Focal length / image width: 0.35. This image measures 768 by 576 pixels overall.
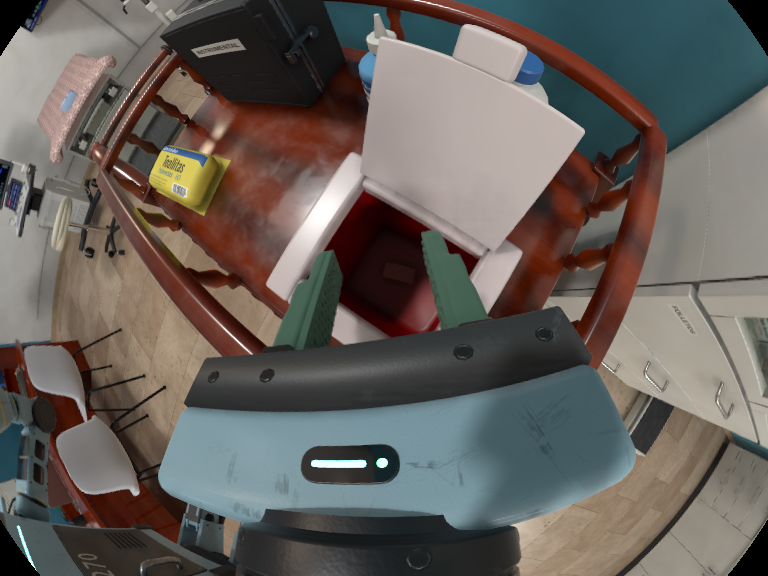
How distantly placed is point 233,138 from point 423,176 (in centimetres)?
39.8

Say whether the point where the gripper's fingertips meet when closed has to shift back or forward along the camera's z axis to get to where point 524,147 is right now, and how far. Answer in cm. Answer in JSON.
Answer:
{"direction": "back", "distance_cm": 5.3}

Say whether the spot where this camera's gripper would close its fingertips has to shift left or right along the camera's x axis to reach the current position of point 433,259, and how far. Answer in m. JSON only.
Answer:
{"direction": "right", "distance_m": 0.024}

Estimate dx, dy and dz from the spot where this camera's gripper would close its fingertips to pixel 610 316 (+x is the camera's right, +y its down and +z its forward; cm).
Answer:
(17.5, 4.0, 0.3)

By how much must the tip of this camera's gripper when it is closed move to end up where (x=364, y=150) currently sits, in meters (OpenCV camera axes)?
(-0.010, -0.067, 0.000)

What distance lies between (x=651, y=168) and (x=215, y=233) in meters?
0.555

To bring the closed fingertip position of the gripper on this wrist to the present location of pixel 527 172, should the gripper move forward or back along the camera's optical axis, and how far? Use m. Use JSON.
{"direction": "back", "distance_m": 0.045}

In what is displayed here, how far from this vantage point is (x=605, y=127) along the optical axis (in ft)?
1.123

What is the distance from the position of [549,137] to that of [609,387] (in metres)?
1.323

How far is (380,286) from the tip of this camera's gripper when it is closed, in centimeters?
16.3

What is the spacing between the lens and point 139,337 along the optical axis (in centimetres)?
122.0

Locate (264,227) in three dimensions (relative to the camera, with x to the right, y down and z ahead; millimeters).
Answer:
(-165, -83, 341)

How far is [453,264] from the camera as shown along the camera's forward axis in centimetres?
11.0

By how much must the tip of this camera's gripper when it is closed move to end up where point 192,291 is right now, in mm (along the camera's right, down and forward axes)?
(-174, 21, 54)

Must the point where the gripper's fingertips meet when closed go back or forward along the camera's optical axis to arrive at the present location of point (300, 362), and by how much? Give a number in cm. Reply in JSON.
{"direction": "back", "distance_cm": 8.5}

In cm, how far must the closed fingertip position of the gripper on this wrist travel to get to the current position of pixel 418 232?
12.1

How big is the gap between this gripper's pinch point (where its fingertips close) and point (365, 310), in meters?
0.135

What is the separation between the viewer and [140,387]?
3.998 ft

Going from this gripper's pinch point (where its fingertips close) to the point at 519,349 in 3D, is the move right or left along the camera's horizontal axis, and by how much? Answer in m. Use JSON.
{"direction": "right", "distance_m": 0.033}

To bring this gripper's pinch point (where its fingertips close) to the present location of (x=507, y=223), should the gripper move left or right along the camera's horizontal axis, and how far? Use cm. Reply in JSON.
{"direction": "right", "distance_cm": 7.0}
